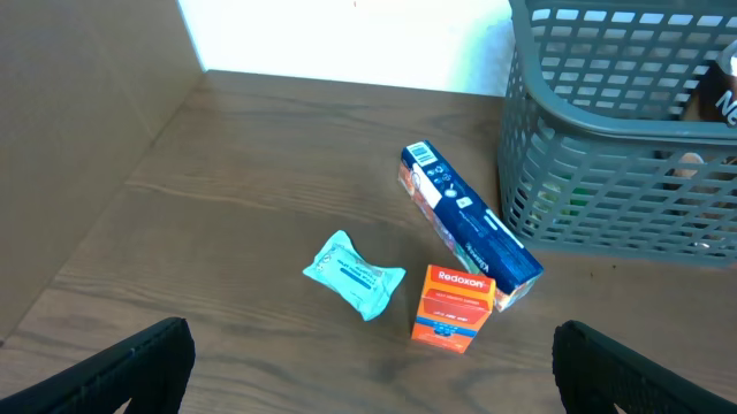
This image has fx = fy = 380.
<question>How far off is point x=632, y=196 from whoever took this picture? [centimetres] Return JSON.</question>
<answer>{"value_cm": 40.6}</answer>
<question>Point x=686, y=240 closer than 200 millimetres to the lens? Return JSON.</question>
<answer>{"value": false}</answer>
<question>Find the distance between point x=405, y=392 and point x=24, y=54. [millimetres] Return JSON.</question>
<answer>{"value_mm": 628}</answer>
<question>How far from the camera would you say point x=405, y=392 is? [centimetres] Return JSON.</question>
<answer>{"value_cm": 44.4}</answer>
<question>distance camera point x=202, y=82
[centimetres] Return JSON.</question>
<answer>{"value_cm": 81.8}</answer>
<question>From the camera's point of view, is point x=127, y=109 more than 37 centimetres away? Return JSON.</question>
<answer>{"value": true}</answer>
